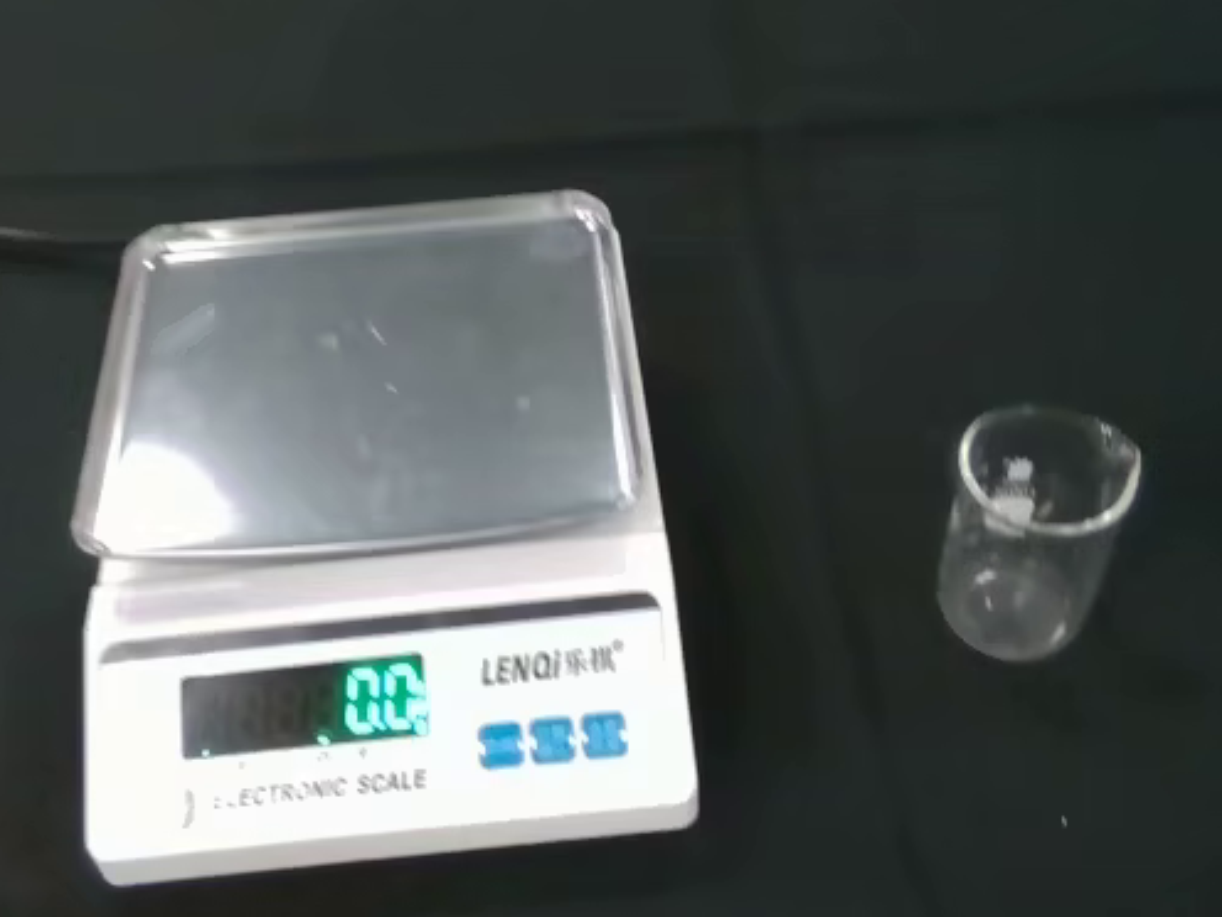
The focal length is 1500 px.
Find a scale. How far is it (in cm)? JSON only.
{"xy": [385, 605], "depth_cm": 47.8}
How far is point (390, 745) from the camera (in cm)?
46.6
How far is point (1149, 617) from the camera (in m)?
0.519
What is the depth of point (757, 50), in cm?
75.7
